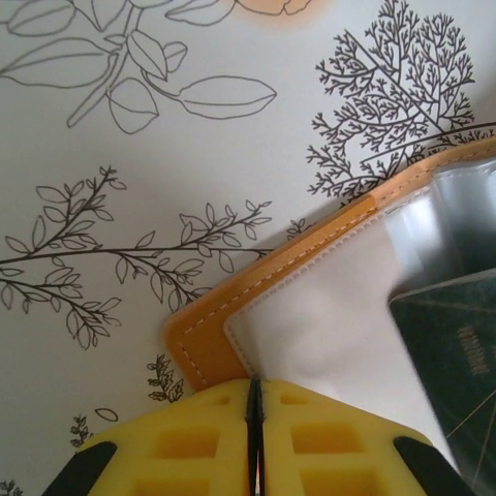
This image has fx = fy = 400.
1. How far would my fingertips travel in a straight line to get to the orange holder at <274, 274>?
The gap from the gripper tips to the orange holder at <274, 274> is around 29 millimeters.
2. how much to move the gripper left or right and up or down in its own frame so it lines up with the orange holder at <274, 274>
To line the gripper up with the orange holder at <274, 274> in its own frame, it should move 4 millimeters right and 28 millimeters up.
